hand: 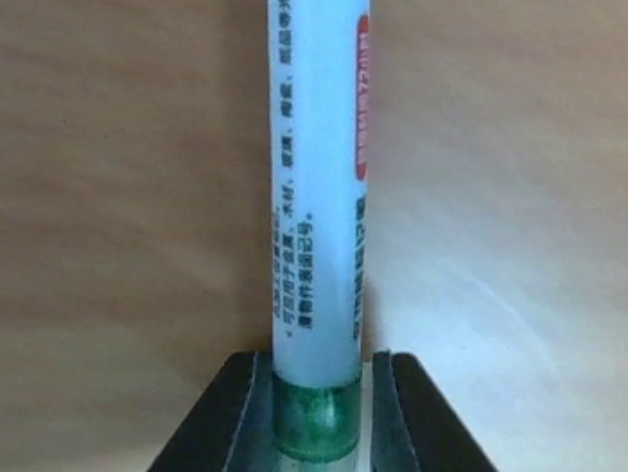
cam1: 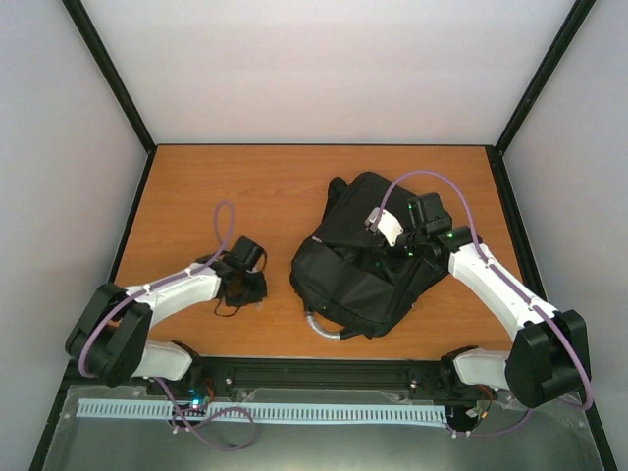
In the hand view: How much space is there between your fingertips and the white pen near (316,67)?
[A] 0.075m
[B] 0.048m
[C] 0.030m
[B]
